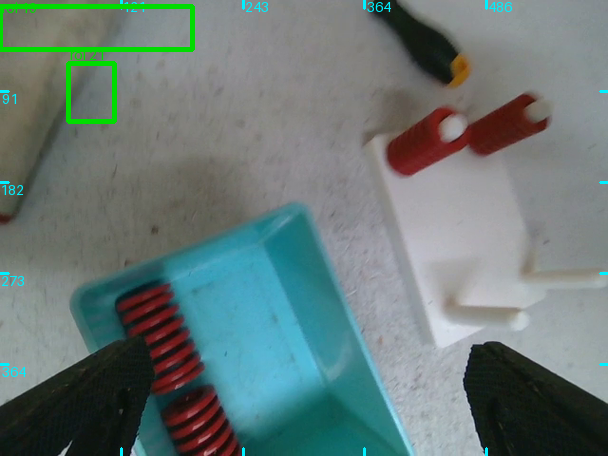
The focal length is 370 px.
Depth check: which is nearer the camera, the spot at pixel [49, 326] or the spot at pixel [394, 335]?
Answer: spot at pixel [49, 326]
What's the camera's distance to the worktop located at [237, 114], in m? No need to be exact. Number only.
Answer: 0.25
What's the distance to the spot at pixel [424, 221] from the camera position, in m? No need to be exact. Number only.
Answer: 0.28
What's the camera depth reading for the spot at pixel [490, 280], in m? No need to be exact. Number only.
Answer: 0.29
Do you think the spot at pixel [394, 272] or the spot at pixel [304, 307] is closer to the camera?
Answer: spot at pixel [304, 307]
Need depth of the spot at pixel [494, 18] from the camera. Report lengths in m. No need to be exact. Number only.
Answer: 0.36
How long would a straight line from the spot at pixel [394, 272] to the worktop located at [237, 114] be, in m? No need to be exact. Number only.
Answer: 0.16
